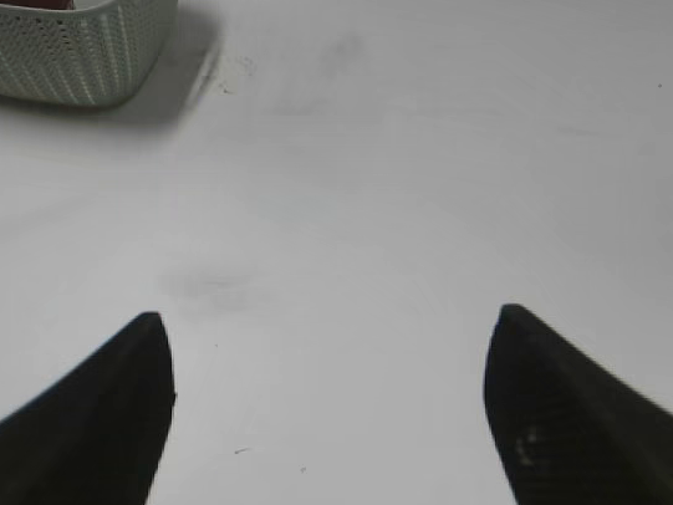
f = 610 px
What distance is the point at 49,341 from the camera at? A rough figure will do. 13 in.
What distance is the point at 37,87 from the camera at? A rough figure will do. 15 in.
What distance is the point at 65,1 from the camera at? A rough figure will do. 16 in.
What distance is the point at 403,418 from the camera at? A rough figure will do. 12 in.
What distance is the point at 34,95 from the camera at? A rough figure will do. 15 in.
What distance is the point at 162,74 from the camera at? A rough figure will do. 17 in.
